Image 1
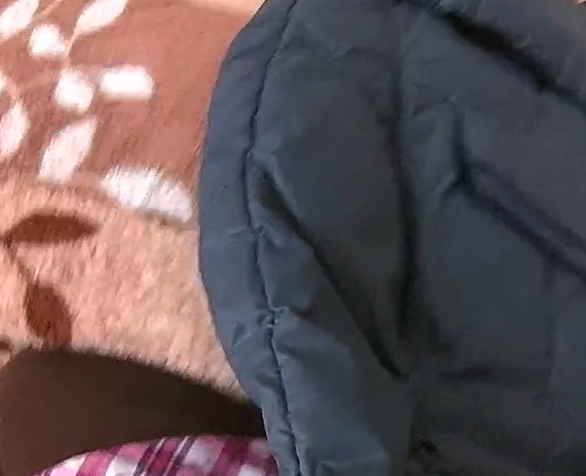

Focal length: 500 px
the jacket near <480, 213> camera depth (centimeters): 18
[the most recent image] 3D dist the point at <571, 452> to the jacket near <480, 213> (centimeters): 10
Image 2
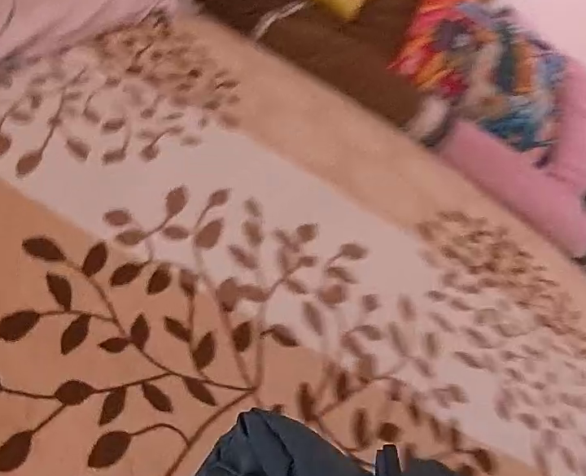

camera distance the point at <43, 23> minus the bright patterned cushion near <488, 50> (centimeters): -44
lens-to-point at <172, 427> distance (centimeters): 26
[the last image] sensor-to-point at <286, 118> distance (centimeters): 62
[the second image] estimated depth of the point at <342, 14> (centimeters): 88
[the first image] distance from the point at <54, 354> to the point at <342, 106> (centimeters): 13
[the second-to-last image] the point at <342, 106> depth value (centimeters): 16
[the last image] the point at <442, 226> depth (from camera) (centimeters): 63
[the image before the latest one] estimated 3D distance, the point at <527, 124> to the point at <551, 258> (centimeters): 8
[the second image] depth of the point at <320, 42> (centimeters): 80
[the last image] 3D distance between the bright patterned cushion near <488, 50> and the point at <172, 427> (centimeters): 92
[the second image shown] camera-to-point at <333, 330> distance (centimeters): 38
